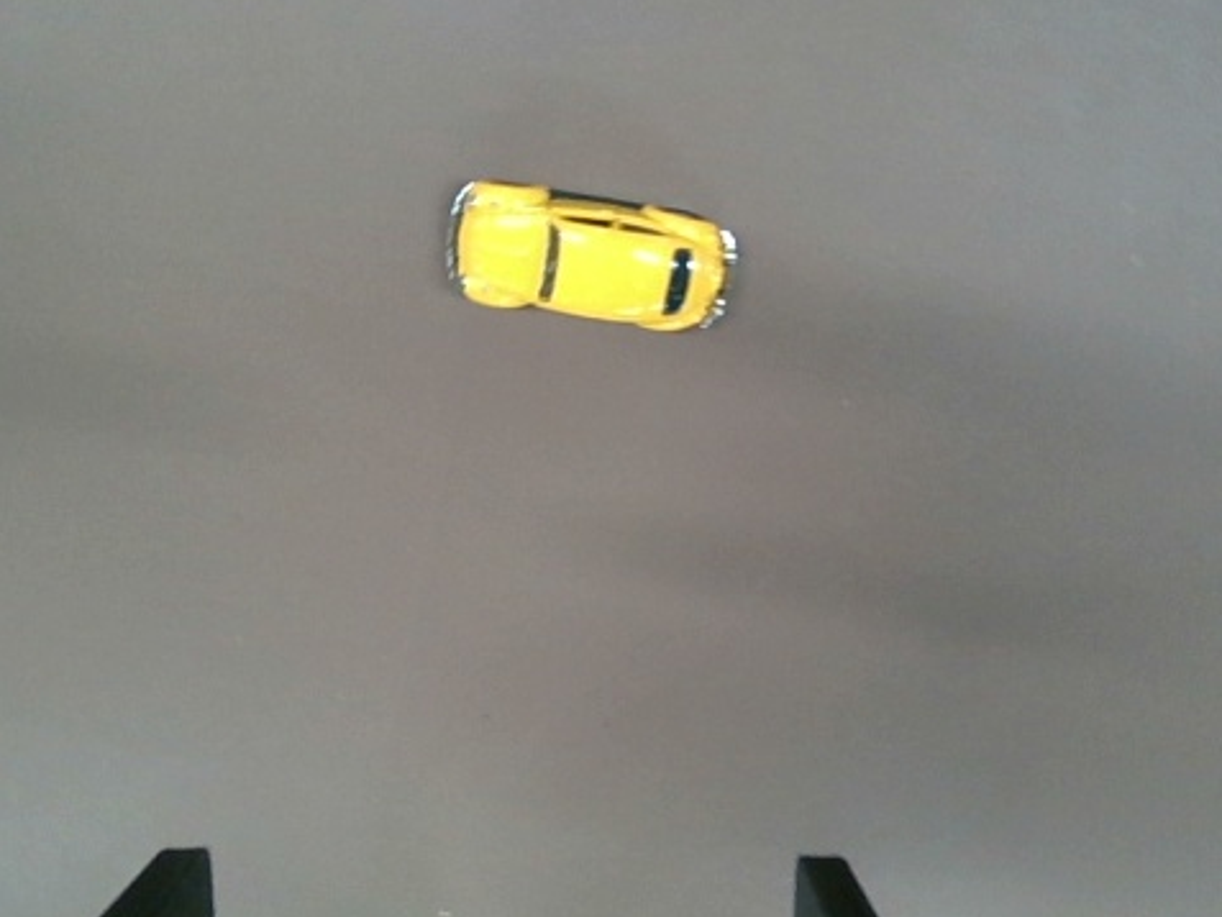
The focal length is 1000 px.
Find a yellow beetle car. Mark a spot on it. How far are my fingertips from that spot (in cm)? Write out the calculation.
Where the fingertips would meet: pixel (512, 877), depth ≈ 16.4 cm
Yellow beetle car: pixel (529, 244), depth ≈ 37.7 cm
Ahead = object depth - fingertip depth = 37.7 - 16.4 = 21.3 cm
Right of the fingertips ≈ -0.8 cm
Down from the fingertips ≈ -16.3 cm
Total distance = √(ahead² + right² + down²) = √(21.3² + (-0.8)² + (-16.3)²) = 26.8 cm
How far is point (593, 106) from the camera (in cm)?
38.2
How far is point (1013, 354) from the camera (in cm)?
42.0
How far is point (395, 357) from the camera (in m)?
0.425
